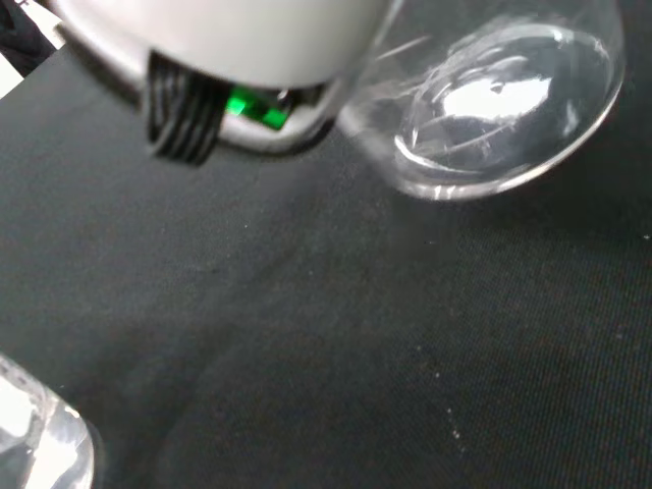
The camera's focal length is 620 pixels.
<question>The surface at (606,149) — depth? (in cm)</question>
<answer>14.0 centimeters</answer>
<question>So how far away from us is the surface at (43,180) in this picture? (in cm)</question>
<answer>33.2 centimeters</answer>
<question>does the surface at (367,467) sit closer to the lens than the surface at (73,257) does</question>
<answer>yes</answer>
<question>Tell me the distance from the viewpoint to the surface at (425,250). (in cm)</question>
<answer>14.5 centimeters</answer>
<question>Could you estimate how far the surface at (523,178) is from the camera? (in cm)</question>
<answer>14.6 centimeters</answer>
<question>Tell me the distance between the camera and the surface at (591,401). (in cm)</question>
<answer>10.1 centimeters</answer>
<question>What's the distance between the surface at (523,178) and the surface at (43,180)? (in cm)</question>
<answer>27.0 centimeters</answer>
